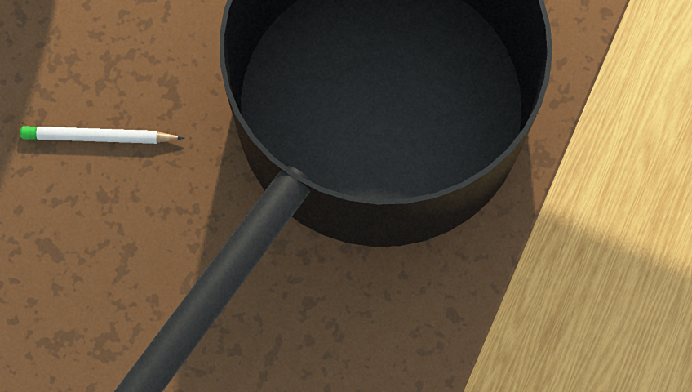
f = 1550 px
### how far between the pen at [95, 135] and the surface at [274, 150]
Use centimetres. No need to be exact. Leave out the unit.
12

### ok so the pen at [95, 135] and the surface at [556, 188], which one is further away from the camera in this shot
surface at [556, 188]

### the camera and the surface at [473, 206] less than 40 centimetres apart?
no

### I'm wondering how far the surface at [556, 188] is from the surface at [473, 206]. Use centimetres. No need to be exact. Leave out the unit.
82

